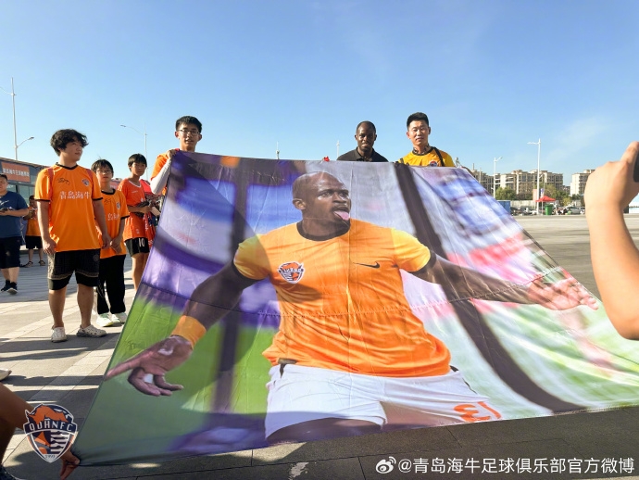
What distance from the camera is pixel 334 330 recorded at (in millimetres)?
2396

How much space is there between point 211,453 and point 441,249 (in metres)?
2.09

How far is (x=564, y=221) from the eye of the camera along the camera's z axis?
92.9 feet

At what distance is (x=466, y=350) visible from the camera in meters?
2.29

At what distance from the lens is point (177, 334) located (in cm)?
218

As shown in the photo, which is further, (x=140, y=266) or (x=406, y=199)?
(x=140, y=266)

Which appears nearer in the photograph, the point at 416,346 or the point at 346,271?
the point at 416,346

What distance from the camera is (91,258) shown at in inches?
152

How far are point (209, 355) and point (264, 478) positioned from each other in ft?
2.23

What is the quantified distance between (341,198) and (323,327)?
113cm

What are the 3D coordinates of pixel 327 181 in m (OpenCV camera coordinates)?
(0.06, -0.48, 3.16)

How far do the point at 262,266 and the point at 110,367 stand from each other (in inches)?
42.6

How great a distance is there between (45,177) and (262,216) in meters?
2.30

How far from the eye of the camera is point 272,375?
6.71ft

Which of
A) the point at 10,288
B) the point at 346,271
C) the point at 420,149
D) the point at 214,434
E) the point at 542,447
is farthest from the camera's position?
the point at 10,288

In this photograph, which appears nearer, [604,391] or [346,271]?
[604,391]

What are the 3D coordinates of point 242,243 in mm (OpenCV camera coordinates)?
(-542, 23, 2713)

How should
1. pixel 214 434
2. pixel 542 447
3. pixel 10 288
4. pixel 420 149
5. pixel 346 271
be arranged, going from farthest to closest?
pixel 10 288, pixel 420 149, pixel 346 271, pixel 542 447, pixel 214 434

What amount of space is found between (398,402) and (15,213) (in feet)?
22.9

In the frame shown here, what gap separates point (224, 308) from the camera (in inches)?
95.0

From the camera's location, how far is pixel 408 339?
2350 mm

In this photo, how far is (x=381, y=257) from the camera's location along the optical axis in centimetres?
285

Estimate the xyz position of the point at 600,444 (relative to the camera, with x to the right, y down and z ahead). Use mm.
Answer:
(1444, 1049, 1986)
